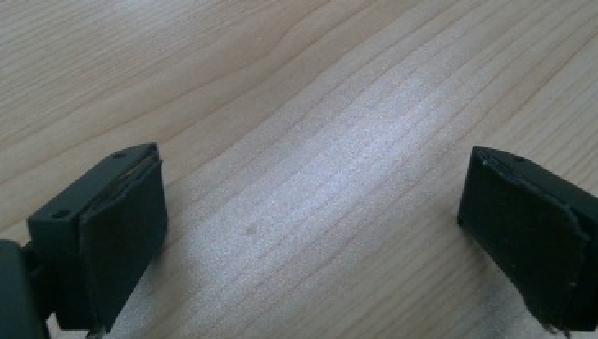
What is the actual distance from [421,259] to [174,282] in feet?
0.223

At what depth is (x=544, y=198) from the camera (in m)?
0.071

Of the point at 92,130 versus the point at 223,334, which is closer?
the point at 223,334

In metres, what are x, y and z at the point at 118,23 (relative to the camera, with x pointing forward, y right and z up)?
(0.129, -0.067, 0.054)

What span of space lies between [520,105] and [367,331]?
0.091m

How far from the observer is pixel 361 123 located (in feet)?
0.382

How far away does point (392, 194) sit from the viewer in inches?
4.21

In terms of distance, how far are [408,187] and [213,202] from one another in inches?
2.30

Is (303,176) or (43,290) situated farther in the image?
(303,176)

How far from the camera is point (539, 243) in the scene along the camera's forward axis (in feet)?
0.238

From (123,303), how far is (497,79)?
0.133m

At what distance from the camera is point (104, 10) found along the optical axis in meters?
0.131

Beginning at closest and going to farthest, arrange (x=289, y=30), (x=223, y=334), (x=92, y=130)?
(x=223, y=334)
(x=92, y=130)
(x=289, y=30)

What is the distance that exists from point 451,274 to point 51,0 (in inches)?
6.64

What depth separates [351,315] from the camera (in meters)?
0.092

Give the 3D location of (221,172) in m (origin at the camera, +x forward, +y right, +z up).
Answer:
(0.107, -0.023, -0.001)

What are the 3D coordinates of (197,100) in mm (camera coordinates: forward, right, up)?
(117, -34, 23)

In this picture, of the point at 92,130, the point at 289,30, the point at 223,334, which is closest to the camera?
the point at 223,334

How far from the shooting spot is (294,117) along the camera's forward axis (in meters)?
0.116

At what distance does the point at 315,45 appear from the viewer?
129 millimetres

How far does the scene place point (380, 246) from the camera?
100mm

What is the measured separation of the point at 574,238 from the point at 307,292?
0.195 ft

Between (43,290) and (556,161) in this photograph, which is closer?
(43,290)
